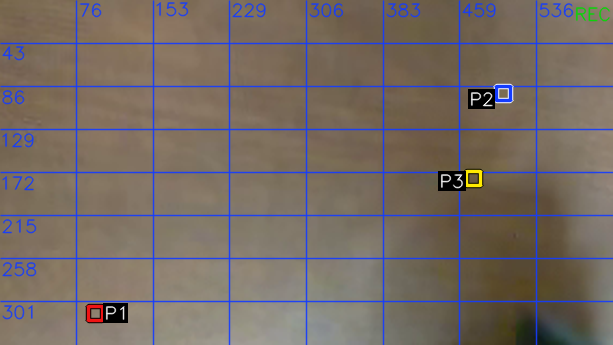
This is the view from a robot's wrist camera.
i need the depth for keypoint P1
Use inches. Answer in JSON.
{"answer_in": 12.9}
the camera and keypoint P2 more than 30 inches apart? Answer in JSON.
{"answer": false}
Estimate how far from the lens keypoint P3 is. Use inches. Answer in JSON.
{"answer_in": 15.2}
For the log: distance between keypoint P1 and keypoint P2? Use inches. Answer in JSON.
{"answer_in": 9.4}
